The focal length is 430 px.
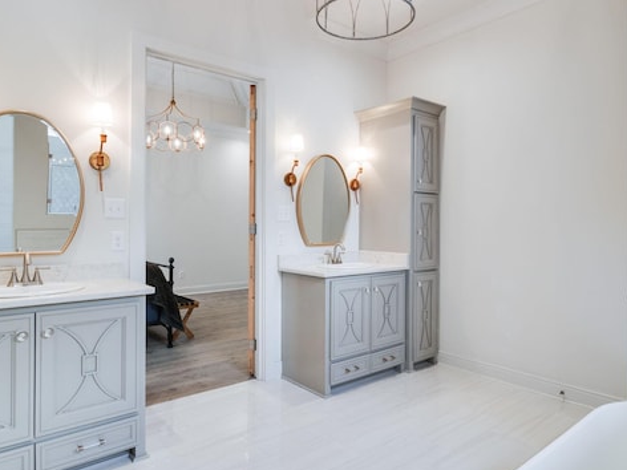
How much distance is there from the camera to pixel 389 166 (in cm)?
377

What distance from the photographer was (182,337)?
15.4 feet

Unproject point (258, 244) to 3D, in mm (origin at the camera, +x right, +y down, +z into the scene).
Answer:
(-436, 79, 3419)

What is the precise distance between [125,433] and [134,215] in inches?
49.9

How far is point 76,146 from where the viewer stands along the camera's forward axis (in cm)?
254

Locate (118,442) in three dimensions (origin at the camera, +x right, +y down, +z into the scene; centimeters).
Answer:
(-98, 105, 217)

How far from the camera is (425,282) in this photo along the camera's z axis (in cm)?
372

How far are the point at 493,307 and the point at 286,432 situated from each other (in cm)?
195

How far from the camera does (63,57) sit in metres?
2.50

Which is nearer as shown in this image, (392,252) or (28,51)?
(28,51)

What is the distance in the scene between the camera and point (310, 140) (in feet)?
12.1

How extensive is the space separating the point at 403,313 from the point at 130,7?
297cm

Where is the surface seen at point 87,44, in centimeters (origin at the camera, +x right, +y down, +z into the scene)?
(-135, -114, 259)

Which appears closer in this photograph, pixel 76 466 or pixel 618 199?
pixel 76 466

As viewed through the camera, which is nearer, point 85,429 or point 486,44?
point 85,429

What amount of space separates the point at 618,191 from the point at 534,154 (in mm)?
619

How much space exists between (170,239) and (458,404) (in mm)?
5279

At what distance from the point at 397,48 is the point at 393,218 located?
67.1 inches

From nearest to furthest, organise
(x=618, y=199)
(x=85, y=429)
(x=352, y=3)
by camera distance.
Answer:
(x=85, y=429) → (x=618, y=199) → (x=352, y=3)

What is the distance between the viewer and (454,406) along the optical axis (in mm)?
2925

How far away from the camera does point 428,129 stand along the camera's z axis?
12.2 feet

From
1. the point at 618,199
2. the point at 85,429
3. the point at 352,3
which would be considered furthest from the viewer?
the point at 352,3

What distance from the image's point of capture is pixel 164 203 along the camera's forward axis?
688 cm
